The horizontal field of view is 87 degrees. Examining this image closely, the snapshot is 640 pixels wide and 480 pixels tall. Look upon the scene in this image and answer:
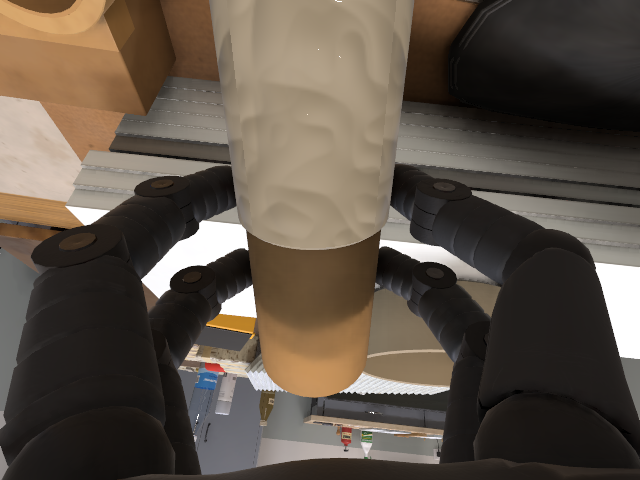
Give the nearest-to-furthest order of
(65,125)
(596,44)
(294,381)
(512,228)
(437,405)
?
(512,228)
(294,381)
(596,44)
(65,125)
(437,405)

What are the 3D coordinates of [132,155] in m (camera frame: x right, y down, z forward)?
(-0.141, -0.064, 0.255)

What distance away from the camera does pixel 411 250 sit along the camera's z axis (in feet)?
0.804

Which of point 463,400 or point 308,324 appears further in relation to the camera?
point 308,324

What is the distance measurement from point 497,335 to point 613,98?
27.8cm

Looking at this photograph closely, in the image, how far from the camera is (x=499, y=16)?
0.230 metres

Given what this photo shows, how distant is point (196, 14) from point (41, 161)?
13.47 inches

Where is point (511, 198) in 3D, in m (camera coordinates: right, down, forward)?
(0.143, -0.031, 0.252)

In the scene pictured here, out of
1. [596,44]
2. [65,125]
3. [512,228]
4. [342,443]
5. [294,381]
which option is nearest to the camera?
[512,228]

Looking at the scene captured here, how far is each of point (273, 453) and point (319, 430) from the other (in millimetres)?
438

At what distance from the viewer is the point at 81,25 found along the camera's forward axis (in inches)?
7.10

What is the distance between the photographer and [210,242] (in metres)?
0.264

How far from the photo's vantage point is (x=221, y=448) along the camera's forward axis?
2.522 meters

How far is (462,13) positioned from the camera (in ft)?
0.830

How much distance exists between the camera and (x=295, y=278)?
11.2 cm

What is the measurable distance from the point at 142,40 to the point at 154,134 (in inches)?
2.69

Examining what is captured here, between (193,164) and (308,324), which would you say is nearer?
(308,324)

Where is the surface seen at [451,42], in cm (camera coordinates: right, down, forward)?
(10.6, -15.9, 27.1)

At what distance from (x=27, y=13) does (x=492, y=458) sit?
0.870 ft

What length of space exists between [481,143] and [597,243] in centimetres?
11.8

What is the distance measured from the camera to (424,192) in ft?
0.327

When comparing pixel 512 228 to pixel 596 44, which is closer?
pixel 512 228

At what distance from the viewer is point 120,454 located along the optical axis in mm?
39
